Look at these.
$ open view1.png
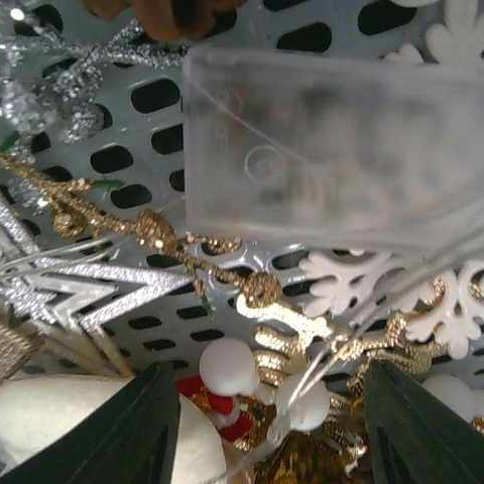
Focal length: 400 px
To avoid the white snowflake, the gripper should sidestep left.
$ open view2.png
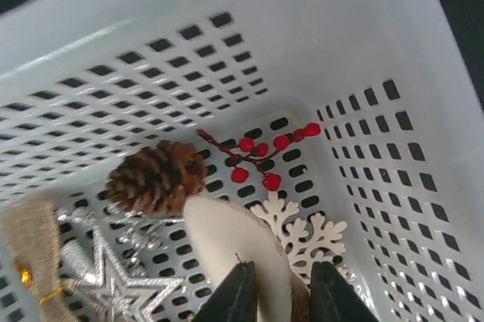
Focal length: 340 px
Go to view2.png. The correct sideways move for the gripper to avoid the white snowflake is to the left.
